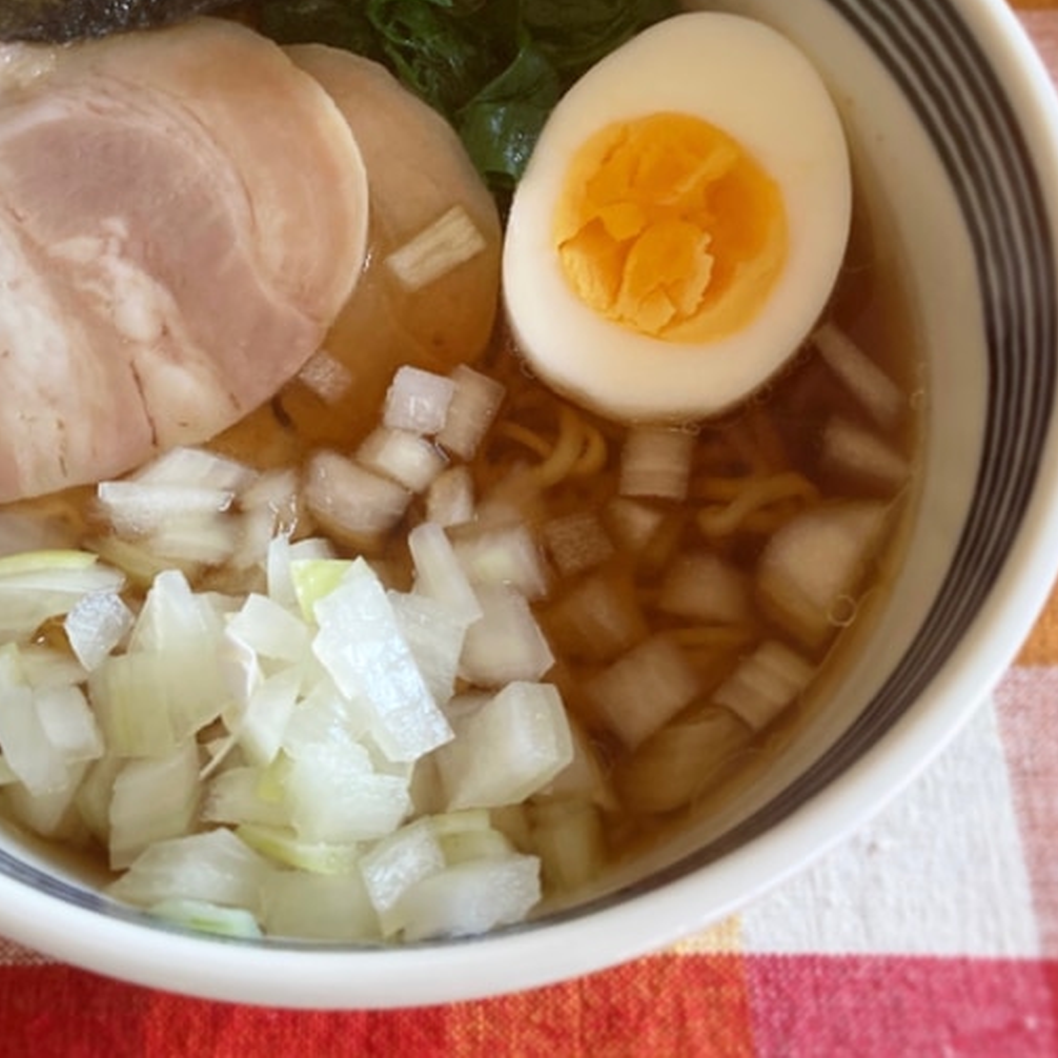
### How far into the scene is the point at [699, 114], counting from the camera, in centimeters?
30.1 cm

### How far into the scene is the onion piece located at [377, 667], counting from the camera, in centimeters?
26.7 cm

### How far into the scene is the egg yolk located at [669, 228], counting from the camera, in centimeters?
30.0 cm

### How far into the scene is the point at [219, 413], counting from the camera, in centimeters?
30.7 cm

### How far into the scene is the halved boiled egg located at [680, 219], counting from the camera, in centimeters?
30.1 cm

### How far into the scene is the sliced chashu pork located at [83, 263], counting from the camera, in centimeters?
30.7 cm

